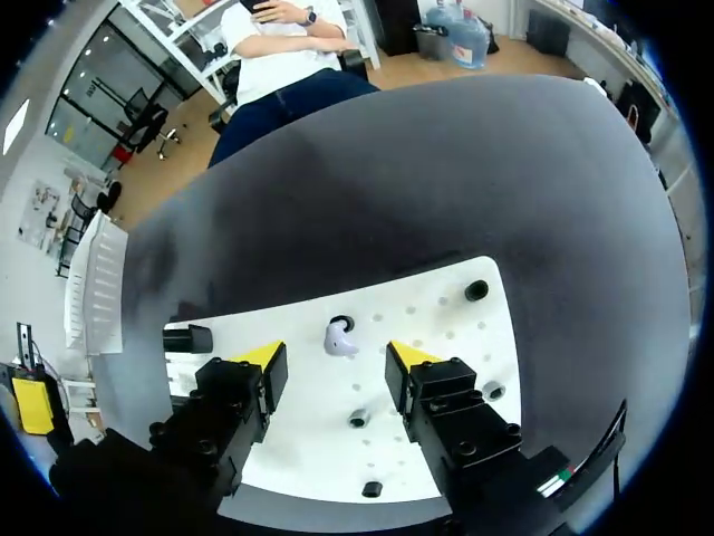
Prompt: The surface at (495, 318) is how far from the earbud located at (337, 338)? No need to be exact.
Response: roughly 9 cm

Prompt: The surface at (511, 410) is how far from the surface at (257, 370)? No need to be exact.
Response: roughly 15 cm

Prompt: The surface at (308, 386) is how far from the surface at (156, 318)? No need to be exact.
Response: roughly 21 cm

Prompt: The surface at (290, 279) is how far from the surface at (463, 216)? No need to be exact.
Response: roughly 13 cm

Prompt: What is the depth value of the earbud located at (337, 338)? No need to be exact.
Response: roughly 11 cm

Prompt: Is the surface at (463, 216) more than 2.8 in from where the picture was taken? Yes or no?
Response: yes

